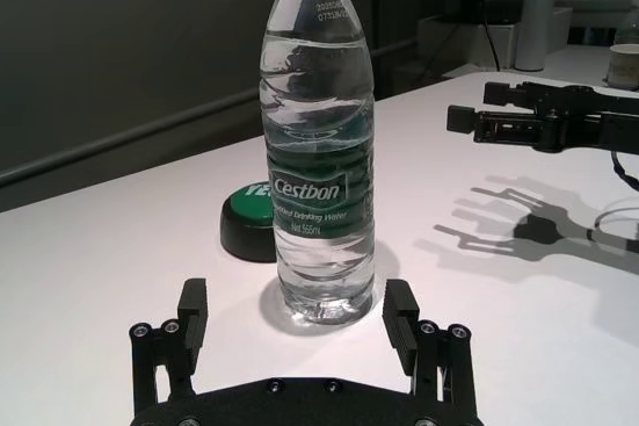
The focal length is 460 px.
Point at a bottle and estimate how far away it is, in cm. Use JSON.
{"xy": [316, 62], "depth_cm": 23.3}
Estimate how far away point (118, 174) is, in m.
0.965
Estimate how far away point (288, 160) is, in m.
0.254
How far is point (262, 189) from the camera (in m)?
0.377
